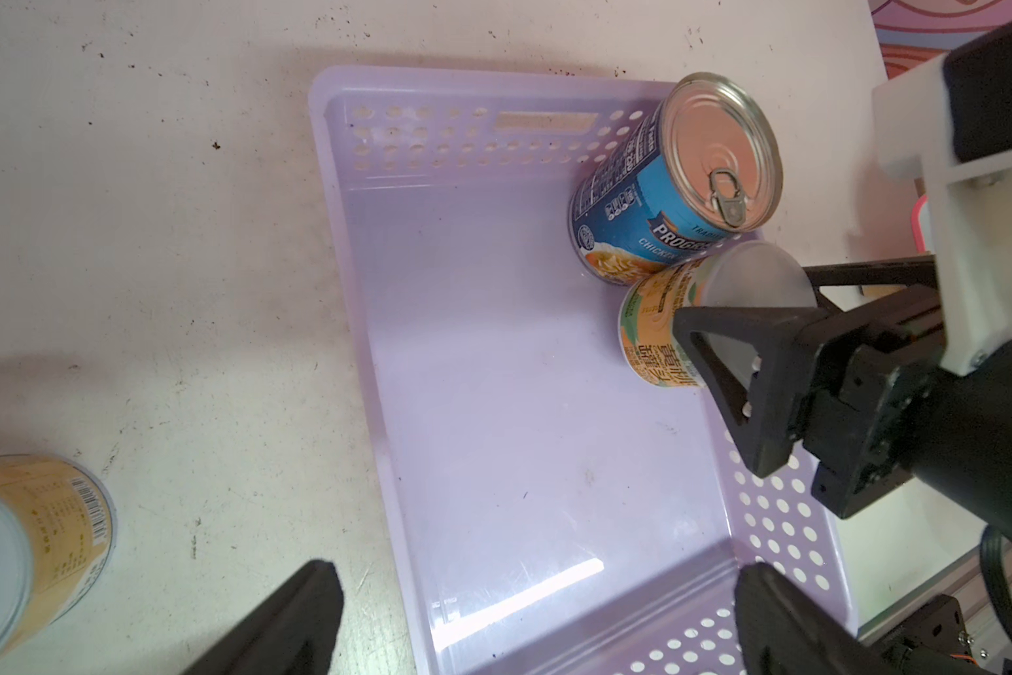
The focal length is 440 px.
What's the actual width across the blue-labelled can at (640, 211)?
about 7.6 cm

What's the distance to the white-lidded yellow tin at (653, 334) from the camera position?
about 27.1 cm

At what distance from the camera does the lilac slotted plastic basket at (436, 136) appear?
about 23.9 cm

